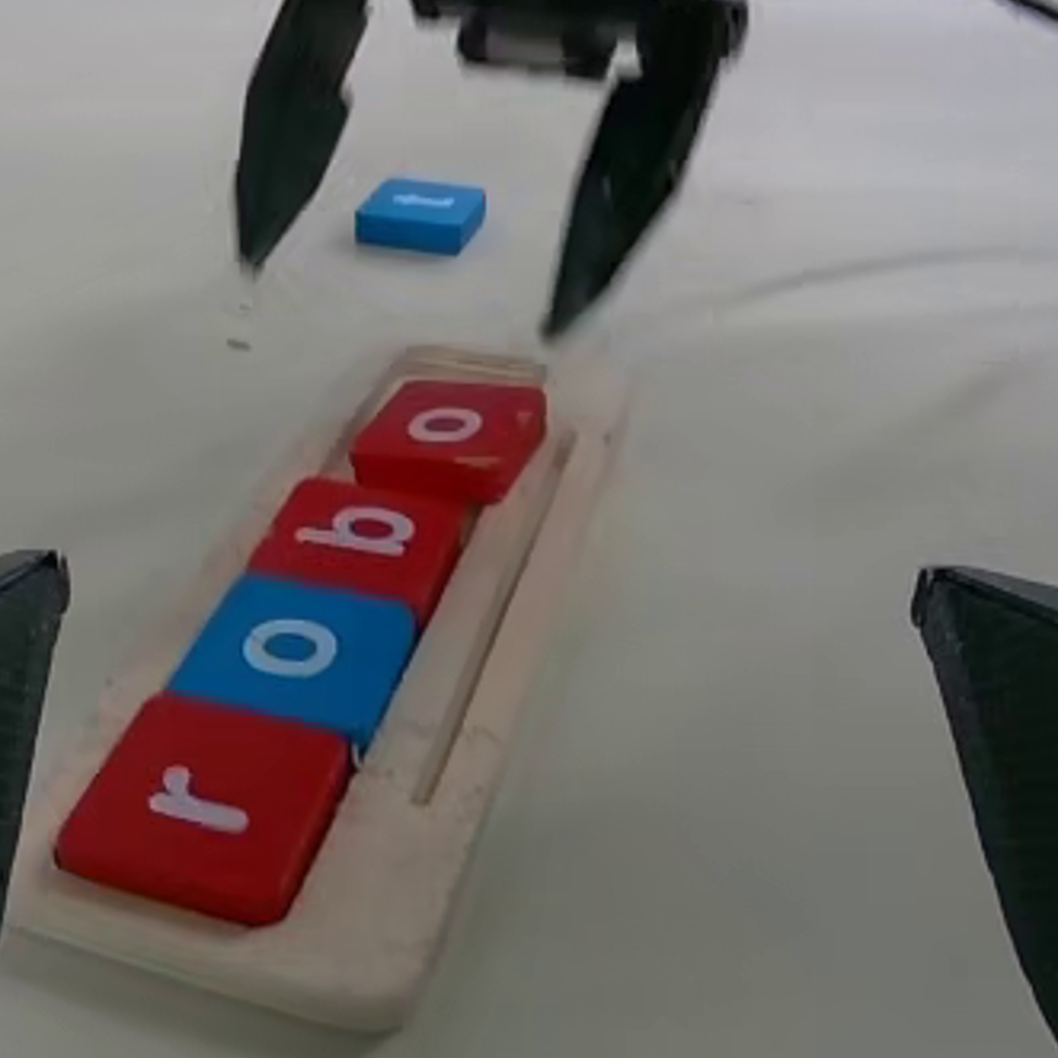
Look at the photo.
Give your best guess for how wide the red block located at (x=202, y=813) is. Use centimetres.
3.4cm

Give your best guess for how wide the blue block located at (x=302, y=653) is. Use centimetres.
3.3cm

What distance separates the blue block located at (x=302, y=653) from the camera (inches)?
8.0in

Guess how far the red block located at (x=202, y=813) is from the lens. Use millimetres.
176mm

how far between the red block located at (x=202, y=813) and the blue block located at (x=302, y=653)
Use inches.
1.4in

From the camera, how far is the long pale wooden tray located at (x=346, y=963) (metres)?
0.164m

